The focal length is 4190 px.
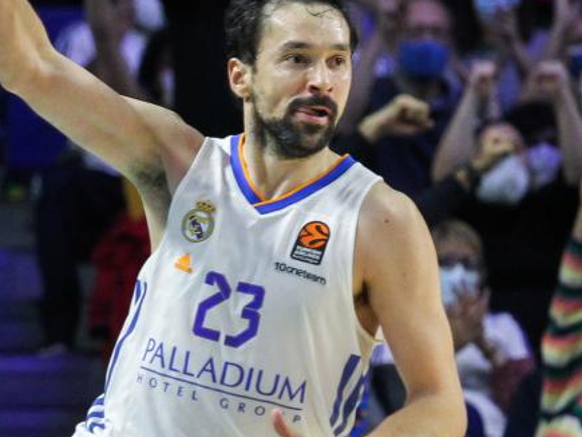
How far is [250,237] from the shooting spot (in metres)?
9.01

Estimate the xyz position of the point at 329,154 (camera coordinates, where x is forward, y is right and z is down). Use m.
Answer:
(9.33, 0.09, -0.14)

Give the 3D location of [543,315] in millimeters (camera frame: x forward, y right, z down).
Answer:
(17659, 1063, 408)

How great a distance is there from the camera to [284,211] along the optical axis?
9062 millimetres

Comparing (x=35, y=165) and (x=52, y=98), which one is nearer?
(x=52, y=98)

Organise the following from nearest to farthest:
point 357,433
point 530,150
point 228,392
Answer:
point 228,392
point 357,433
point 530,150

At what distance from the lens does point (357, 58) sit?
18486 millimetres

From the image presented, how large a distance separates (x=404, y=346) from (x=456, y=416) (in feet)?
0.67

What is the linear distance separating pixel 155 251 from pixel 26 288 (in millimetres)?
10606

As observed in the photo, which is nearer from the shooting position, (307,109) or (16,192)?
(307,109)

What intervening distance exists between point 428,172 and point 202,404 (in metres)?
9.37

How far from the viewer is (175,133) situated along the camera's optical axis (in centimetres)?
934

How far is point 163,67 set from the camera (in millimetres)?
19145

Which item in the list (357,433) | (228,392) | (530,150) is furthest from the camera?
(530,150)

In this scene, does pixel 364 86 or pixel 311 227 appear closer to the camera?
pixel 311 227

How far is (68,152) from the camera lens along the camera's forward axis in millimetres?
18755

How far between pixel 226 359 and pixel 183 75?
29.2ft

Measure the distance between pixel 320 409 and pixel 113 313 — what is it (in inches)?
326

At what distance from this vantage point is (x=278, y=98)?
29.6 ft

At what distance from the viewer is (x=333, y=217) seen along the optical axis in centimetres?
904

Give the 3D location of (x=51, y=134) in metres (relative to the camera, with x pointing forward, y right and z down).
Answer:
(19.89, -1.14, -0.40)

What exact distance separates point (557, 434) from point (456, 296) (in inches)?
62.8

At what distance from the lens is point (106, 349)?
58.7 ft
